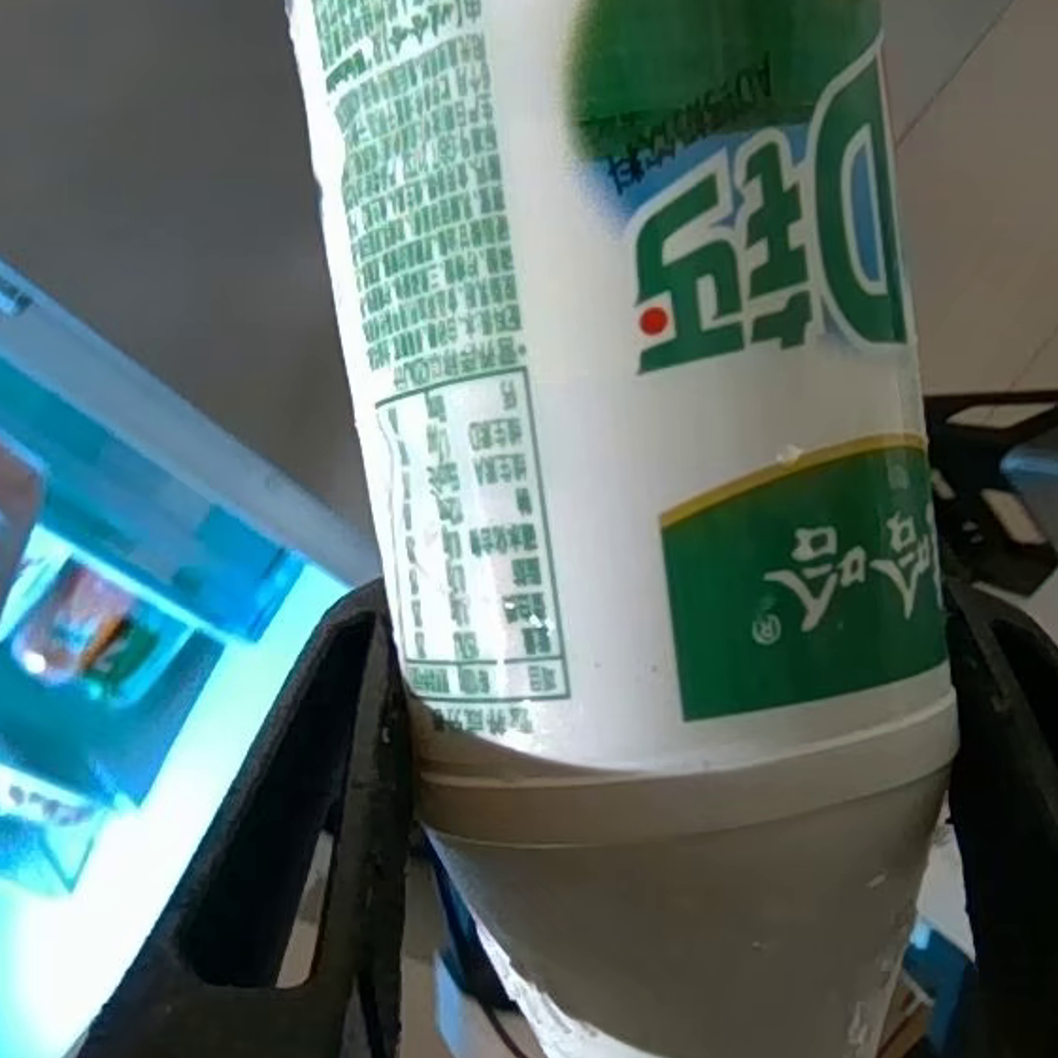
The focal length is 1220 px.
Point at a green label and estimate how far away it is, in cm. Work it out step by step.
Pixel: (811, 593)
Edge pixels: (785, 466), (824, 698)
Size in the image = √((824 − 785)² + (698 − 466)²) = 235 px
Real size ≈ 2.0 cm
Depth = focal length × real size ÷ size in the image = 1220 × 2.0 ÷ 235 = 10.4 cm
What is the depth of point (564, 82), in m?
0.096
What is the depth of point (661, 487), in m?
0.100
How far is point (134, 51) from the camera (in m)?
0.659
